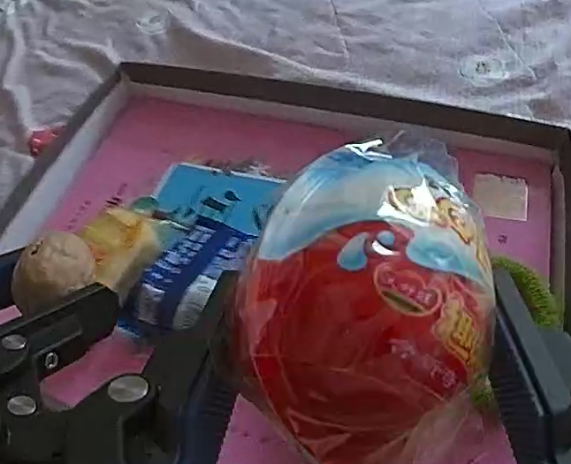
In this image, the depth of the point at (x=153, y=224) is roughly twenty-eight centimetres.
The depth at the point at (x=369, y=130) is thirty-four centimetres.
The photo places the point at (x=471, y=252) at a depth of nine centimetres.
